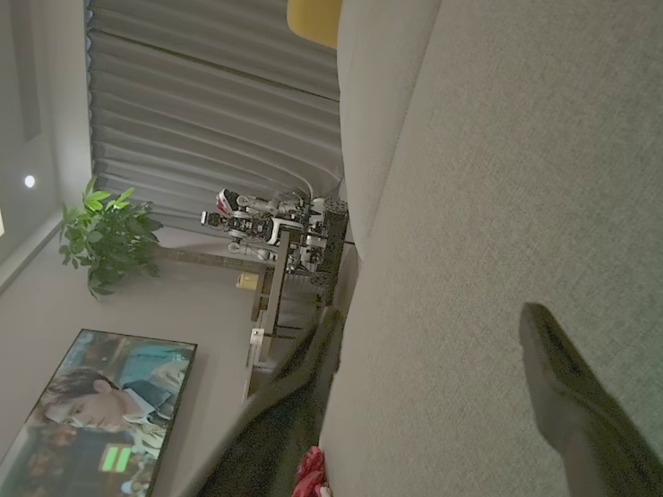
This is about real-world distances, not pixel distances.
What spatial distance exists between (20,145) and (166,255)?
1.291m

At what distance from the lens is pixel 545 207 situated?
0.181 metres

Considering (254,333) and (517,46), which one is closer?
(517,46)

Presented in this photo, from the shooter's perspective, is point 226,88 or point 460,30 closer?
point 460,30

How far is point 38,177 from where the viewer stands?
13.621 ft

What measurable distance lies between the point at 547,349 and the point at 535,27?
18.9 centimetres

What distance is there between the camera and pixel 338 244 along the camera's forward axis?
3.214m

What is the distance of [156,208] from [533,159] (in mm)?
4735

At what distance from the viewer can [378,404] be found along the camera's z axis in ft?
1.140

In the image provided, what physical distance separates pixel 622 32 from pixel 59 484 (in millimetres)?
2962

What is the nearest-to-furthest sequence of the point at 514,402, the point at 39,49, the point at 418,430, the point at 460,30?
1. the point at 514,402
2. the point at 418,430
3. the point at 460,30
4. the point at 39,49

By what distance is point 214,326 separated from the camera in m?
3.606

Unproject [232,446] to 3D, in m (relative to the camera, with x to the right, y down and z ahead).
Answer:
(-0.015, 0.030, 0.069)

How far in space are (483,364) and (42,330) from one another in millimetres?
3685

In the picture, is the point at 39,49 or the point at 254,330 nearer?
the point at 254,330

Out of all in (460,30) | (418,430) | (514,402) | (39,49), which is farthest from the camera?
(39,49)

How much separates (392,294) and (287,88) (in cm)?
384.3

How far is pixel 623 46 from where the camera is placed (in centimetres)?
15.1

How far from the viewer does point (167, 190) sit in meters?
4.493

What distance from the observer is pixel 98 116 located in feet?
13.605

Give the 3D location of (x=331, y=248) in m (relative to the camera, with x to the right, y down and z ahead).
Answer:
(0.010, 0.003, 3.283)

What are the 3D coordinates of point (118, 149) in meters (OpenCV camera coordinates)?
(-1.789, -0.843, 4.299)

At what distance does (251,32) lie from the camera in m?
3.719
